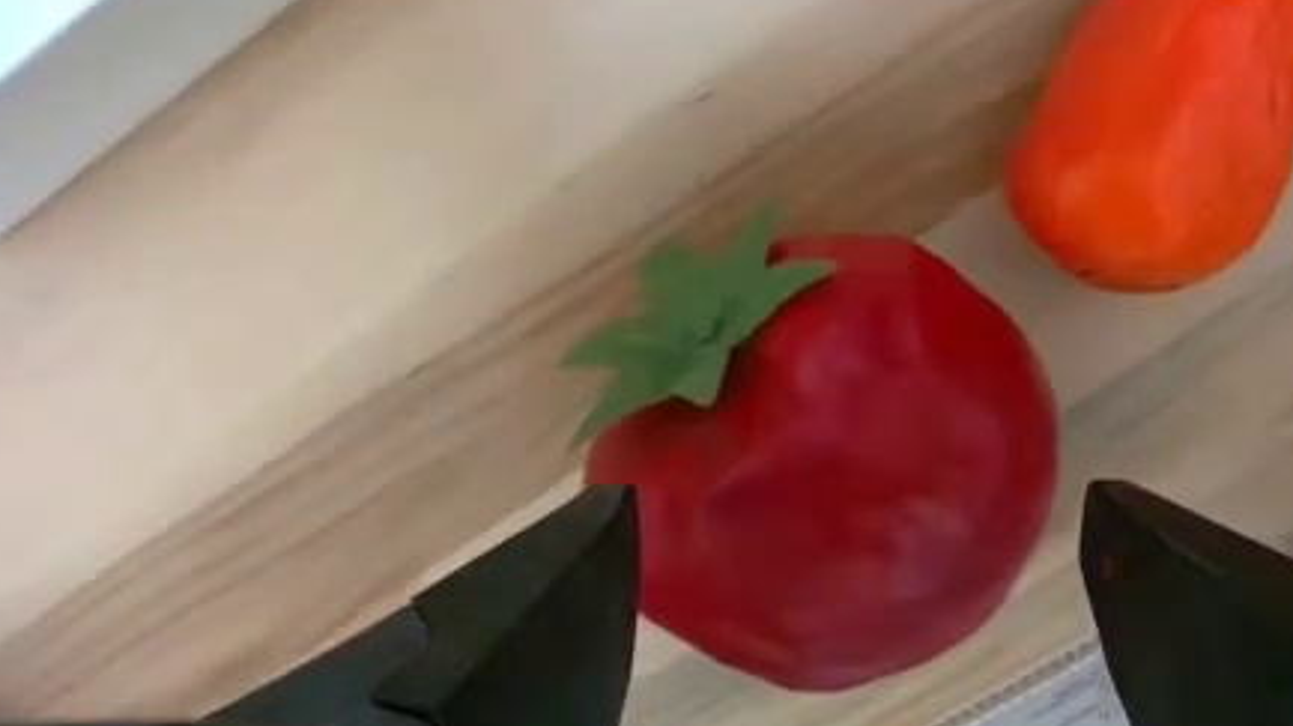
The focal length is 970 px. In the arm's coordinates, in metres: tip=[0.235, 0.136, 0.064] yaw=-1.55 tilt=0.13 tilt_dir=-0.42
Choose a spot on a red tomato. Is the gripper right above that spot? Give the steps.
Red tomato: at (837, 461)
Where the gripper would land: (846, 484)
Gap right in the image ≈ -0.001 m
Gap up in the image ≈ 0.003 m
Image right, in the arm's axes = (cos(yaw), sin(yaw)) = (cos(-1.55), sin(-1.55)) = (0.021, -1.000)
Image up, in the arm's axes = (-sin(yaw), cos(yaw)) = (1.000, 0.021)
Move = gap right · image right + gap up · image up = -0.001 · (0.021, -1.000) + 0.003 · (1.000, 0.021) = (0.003, 0.001) m
Target = tip + move = (0.235, 0.136) + (0.003, 0.001) = (0.238, 0.137) m
Length of the move = √(0.003² + 0.001²) = 0.003 m
Lined up (within 0.02 m)? 0.003 < 0.02, so yes
